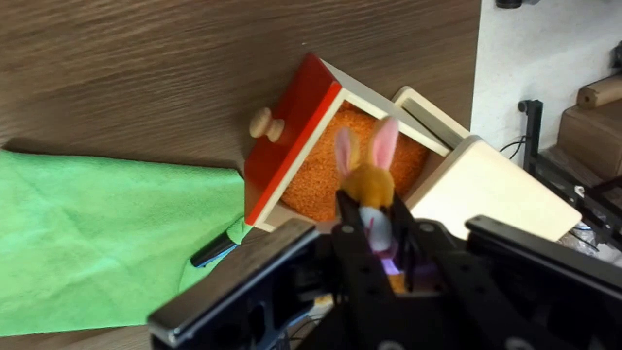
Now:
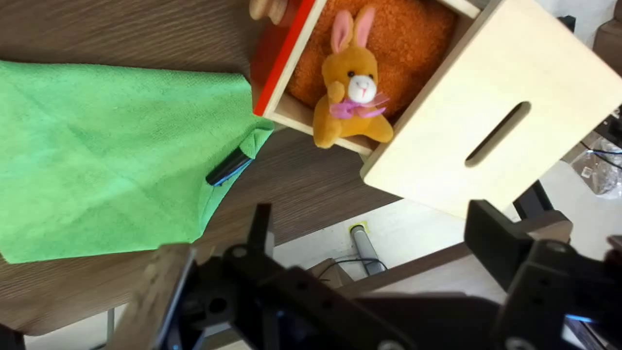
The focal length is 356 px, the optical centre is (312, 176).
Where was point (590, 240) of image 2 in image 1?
hidden
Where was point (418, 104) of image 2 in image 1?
hidden
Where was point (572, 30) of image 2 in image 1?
[540, 113]
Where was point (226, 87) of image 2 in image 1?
[220, 181]
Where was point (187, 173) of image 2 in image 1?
[172, 254]
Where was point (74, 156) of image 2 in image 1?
[64, 237]
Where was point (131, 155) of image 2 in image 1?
[120, 237]
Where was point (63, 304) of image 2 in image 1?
out of view
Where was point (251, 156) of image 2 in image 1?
[237, 242]
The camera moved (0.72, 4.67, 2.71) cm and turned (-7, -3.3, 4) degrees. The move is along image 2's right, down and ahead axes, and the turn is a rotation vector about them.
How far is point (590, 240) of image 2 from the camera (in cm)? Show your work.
In image 1: hidden, so can't triangulate
Depth: about 210.5 cm
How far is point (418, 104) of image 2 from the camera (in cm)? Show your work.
In image 1: hidden, so can't triangulate
Depth: about 23.2 cm
